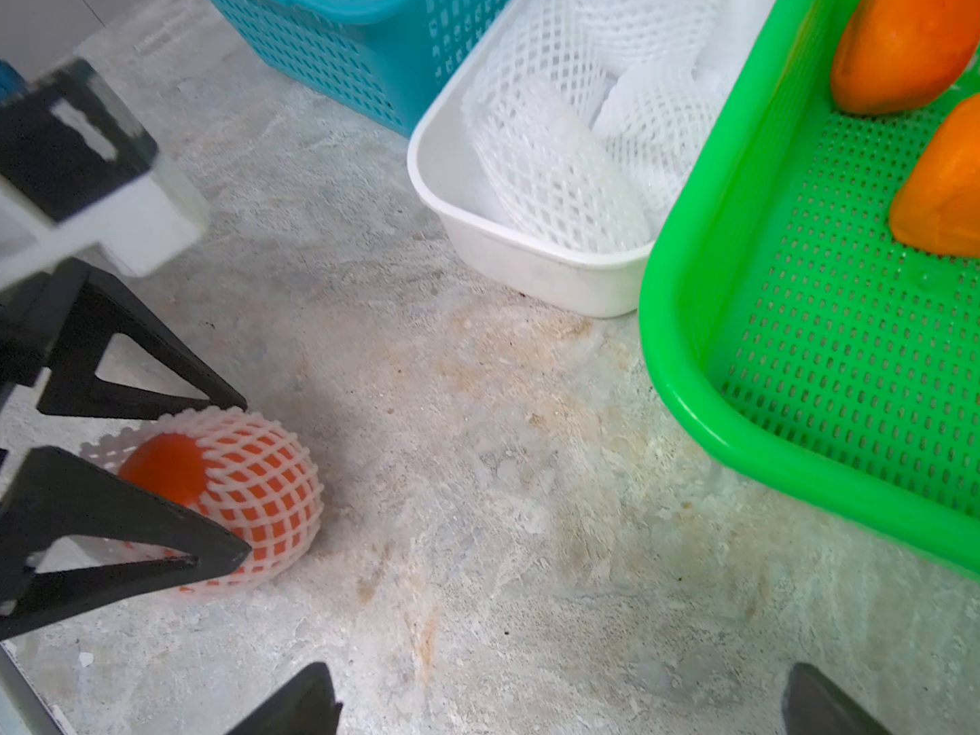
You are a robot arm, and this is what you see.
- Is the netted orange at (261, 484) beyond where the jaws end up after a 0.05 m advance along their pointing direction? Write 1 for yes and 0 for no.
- 1
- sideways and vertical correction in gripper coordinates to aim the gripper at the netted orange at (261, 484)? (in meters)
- 0.136 m left / 0.030 m down
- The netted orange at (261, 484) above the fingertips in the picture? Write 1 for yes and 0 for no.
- 1
